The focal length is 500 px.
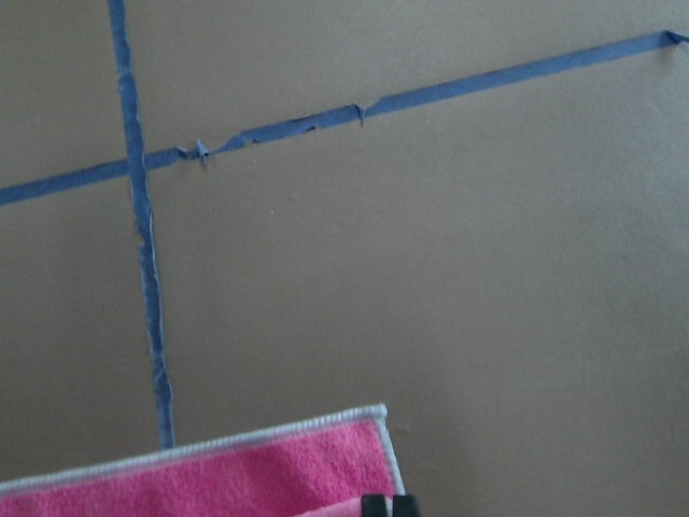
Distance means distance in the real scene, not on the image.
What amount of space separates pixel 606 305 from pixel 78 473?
263 millimetres

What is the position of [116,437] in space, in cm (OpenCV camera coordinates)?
(-10.8, 8.5, 23.5)

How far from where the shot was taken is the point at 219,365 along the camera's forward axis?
0.243 metres

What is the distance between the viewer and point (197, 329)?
24.9 cm

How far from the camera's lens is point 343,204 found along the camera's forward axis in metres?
0.264

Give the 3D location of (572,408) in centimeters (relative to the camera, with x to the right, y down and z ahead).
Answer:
(10.5, 7.0, 23.0)

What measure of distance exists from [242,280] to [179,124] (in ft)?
0.331

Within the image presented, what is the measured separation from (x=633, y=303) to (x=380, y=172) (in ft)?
0.465

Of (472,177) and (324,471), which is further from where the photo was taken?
(472,177)

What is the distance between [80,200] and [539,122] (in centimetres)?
25.5

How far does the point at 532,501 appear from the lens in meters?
0.219

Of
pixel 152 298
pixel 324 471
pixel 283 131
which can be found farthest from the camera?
pixel 283 131

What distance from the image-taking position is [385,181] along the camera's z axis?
0.875ft

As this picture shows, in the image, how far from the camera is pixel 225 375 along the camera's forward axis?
241mm

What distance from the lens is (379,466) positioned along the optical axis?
223 mm

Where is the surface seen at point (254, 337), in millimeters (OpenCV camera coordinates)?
(-45, 40, 246)

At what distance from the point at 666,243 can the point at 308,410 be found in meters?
0.196

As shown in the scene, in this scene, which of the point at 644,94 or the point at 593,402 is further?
the point at 644,94

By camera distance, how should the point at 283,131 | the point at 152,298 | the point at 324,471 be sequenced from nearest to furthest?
the point at 324,471 → the point at 152,298 → the point at 283,131

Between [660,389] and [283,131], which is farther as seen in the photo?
[283,131]

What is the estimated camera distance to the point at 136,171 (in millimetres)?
275

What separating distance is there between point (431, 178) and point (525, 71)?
3.37 inches

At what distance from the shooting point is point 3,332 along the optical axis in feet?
0.829
